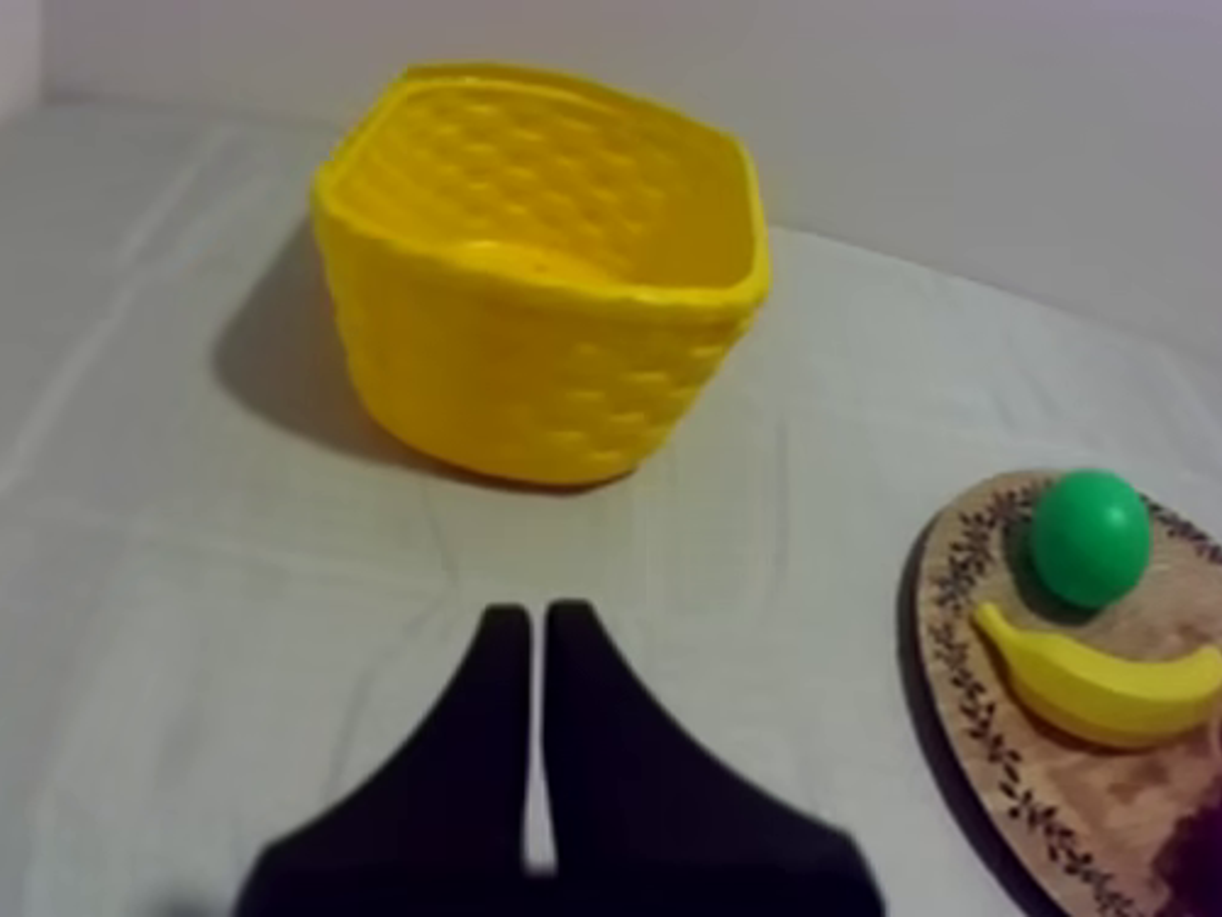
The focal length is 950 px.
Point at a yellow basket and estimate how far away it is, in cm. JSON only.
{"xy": [537, 215], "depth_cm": 55.1}
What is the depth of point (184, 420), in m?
0.417
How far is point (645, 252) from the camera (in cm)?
54.2
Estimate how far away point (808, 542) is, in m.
0.430
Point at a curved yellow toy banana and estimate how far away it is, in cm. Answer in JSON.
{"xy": [1118, 701], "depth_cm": 33.3}
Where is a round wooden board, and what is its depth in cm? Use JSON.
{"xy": [1084, 803], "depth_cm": 32.4}
